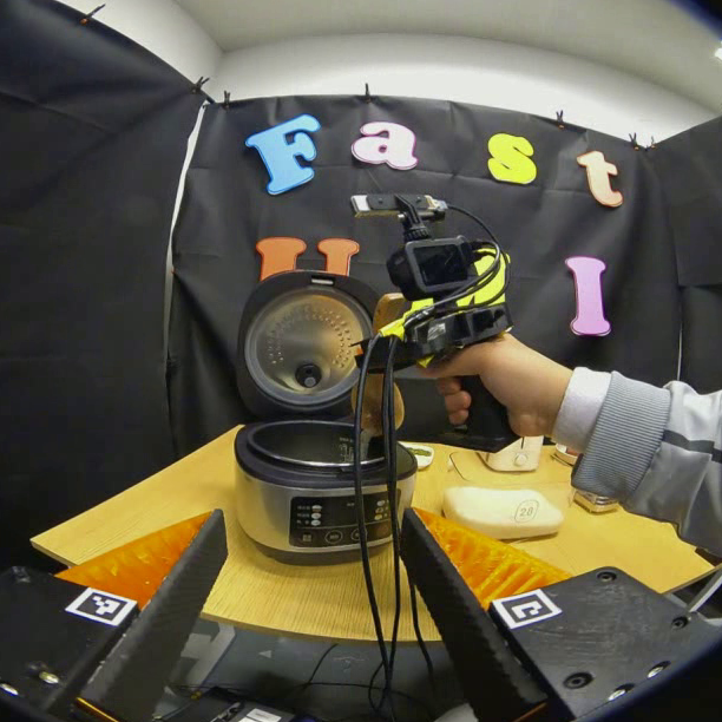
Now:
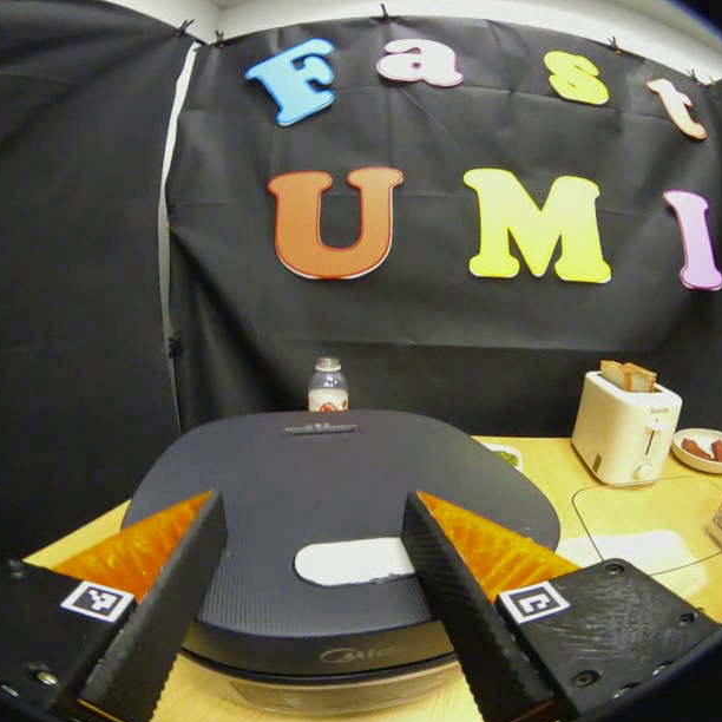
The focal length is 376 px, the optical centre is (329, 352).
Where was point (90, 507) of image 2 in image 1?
[89, 498]
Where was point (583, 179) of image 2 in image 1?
[498, 250]
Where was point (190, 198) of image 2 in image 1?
[192, 249]
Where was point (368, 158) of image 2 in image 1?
[335, 230]
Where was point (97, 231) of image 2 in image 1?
[118, 268]
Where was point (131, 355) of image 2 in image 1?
[135, 372]
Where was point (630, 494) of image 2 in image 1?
[515, 477]
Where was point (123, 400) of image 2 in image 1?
[125, 408]
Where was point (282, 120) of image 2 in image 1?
[271, 190]
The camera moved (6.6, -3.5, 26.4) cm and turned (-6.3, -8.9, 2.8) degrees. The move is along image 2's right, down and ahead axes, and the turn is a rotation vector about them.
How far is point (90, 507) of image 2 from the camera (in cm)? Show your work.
In image 1: (89, 498)
Lens distortion: too large to triangulate
Depth ≈ 72.0 cm
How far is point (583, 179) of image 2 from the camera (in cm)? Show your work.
In image 1: (498, 250)
Lens distortion: too large to triangulate
Depth ≈ 61.8 cm
